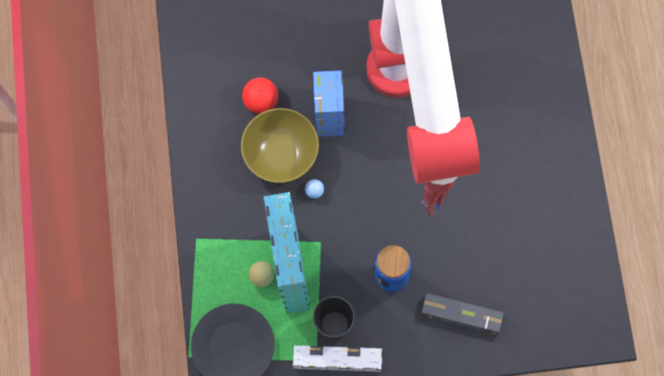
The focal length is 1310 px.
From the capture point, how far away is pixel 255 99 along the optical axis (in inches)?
117.54

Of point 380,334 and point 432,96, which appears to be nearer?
point 432,96

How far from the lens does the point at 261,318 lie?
9.509 feet

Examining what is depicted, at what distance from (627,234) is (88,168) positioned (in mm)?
1497

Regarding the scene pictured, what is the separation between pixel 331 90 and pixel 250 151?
0.831 feet

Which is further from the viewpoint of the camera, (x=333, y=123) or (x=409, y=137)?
(x=333, y=123)

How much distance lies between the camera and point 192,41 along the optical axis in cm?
310.5

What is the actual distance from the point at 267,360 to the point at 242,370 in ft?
0.195

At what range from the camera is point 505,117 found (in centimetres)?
303.5

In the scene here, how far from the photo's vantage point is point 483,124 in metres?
3.031

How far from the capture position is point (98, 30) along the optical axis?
3.876 meters

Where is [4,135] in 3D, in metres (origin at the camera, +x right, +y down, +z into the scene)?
(-0.948, -0.153, 3.793)

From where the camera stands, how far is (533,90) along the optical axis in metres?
3.051

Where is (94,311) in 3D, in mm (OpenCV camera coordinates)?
(-600, 312, 3311)

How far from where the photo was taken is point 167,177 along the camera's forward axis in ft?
12.291

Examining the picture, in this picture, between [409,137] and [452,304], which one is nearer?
[409,137]

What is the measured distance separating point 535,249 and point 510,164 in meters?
0.207

